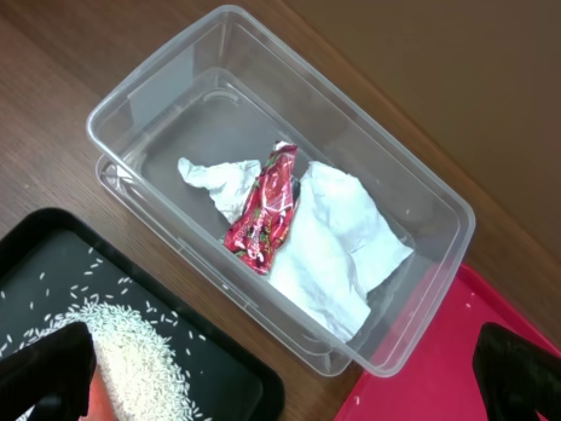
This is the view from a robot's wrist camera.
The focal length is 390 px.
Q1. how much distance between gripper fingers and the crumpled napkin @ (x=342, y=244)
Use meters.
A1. I estimate 0.322 meters.

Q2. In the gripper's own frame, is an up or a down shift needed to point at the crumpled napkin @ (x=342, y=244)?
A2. For pointing at the crumpled napkin @ (x=342, y=244), the required vertical shift in gripper coordinates is down.

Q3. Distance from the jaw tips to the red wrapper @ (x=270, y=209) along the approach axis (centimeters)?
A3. Around 26.9 centimeters forward.

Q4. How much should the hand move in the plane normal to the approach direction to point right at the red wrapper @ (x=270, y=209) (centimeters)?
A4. To line the gripper up with the red wrapper @ (x=270, y=209) in its own frame, it should move 1.6 centimeters to the left and 10.0 centimeters down.

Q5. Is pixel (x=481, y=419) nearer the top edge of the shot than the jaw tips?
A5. No.

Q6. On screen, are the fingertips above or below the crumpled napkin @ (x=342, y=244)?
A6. The fingertips appear below the crumpled napkin @ (x=342, y=244) in the photo.

